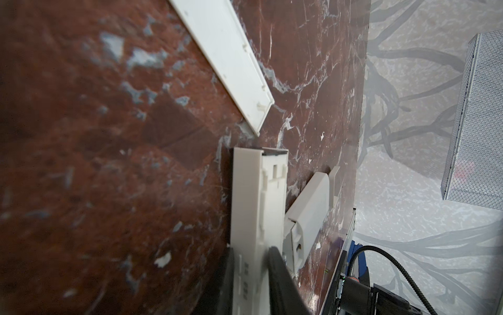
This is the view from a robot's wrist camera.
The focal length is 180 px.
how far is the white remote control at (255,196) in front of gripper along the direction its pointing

0.6 centimetres

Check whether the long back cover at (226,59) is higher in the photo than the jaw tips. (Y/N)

Y

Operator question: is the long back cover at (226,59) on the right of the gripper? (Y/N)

N

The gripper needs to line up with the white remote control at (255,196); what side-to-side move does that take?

right by 0.3 centimetres

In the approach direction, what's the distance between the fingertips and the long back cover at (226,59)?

3.5 centimetres

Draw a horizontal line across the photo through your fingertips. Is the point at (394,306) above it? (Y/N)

N

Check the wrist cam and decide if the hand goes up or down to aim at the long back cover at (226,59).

up

